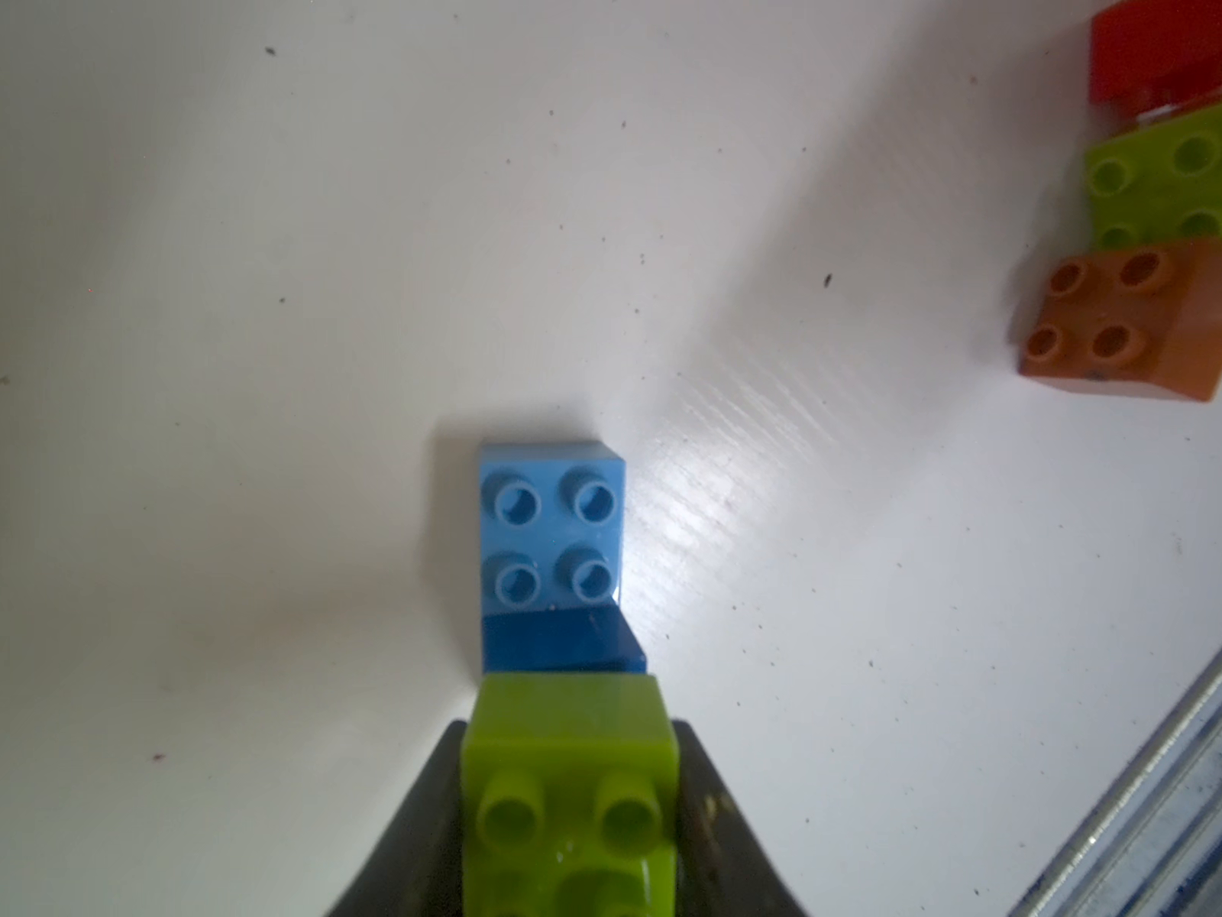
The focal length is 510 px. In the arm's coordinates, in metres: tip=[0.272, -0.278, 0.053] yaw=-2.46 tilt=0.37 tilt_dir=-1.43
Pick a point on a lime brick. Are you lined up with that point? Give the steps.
Lime brick: at (569, 753)
Going straight down, the gripper lands at: (570, 746)
Offset right in the image: about -0.004 m
Offset up in the image: about 0.014 m
Image right, in the arm's axes = (cos(yaw), sin(yaw)) = (cos(-2.46), sin(-2.46)) = (-0.777, -0.630)
Image up, in the arm's axes = (-sin(yaw), cos(yaw)) = (0.630, -0.777)
Move = offset right * image right + offset up * image up = -0.004 * (-0.777, -0.630) + 0.014 * (0.630, -0.777) = (0.012, -0.008) m
Target = tip + move = (0.272, -0.278) + (0.012, -0.008) = (0.284, -0.286) m
Length of the move = sqrt(0.012^2 + (-0.008)^2) = 0.014 m
Lined up (within 0.02 m)? 0.014 < 0.02, so yes
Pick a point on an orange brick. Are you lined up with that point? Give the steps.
Orange brick: at (1145, 313)
Going straight down, the gripper lands at: (570, 746)
Offset right in the image: about 0.141 m
Offset up in the image: about 0.076 m
Image right, in the arm's axes = (cos(yaw), sin(yaw)) = (cos(-2.46), sin(-2.46)) = (-0.777, -0.630)
Image up, in the arm's axes = (-sin(yaw), cos(yaw)) = (0.630, -0.777)
Move = offset right * image right + offset up * image up = 0.141 * (-0.777, -0.630) + 0.076 * (0.630, -0.777) = (-0.062, -0.148) m
Target = tip + move = (0.272, -0.278) + (-0.062, -0.148) = (0.210, -0.426) m
Length of the move = sqrt((-0.062)^2 + (-0.148)^2) = 0.160 m
Lined up (within 0.02 m)? 0.160 >= 0.02, so no
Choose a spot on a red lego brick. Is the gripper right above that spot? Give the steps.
Red lego brick: at (1170, 49)
Going straight down, the gripper lands at: (570, 746)
Offset right in the image: about 0.146 m
Offset up in the image: about 0.132 m
Image right, in the arm's axes = (cos(yaw), sin(yaw)) = (cos(-2.46), sin(-2.46)) = (-0.777, -0.630)
Image up, in the arm's axes = (-sin(yaw), cos(yaw)) = (0.630, -0.777)
Move = offset right * image right + offset up * image up = 0.146 * (-0.777, -0.630) + 0.132 * (0.630, -0.777) = (-0.030, -0.195) m
Target = tip + move = (0.272, -0.278) + (-0.030, -0.195) = (0.242, -0.473) m
Length of the move = sqrt((-0.030)^2 + (-0.195)^2) = 0.197 m
Lined up (within 0.02 m)? 0.197 >= 0.02, so no
